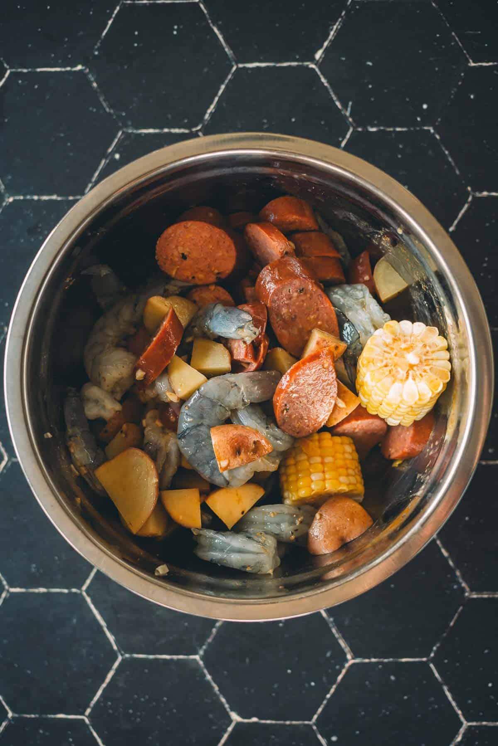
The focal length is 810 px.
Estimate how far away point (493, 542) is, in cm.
50.8
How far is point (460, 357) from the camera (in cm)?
39.2
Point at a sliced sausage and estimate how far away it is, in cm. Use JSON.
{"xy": [294, 303], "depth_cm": 41.2}
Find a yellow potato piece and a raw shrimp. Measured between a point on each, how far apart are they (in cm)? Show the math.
Yellow potato piece: pixel (130, 486), depth ≈ 41.0 cm
Raw shrimp: pixel (215, 414), depth ≈ 40.5 cm
Gap in the image plane ≈ 5.7 cm
Depth gap = 41.0 - 40.5 = 0.5 cm
Distance = √(gap in the image plane² + depth gap²) = √(5.7² + 0.5²) = 5.7 cm
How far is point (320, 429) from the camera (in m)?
0.427
